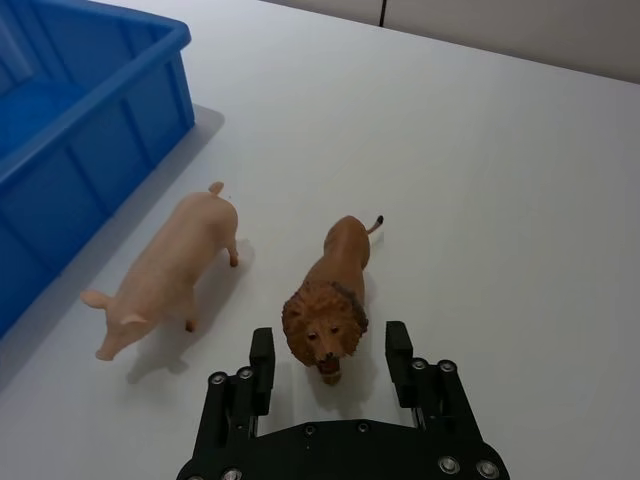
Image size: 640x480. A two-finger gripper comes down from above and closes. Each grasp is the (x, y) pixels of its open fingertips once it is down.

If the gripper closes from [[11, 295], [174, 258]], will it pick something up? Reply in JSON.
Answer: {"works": false, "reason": "finger_hits_object"}

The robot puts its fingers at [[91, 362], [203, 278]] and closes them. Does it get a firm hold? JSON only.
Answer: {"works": false, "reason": "finger_hits_object"}

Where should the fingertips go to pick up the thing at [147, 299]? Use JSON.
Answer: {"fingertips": [[93, 313], [261, 244]]}

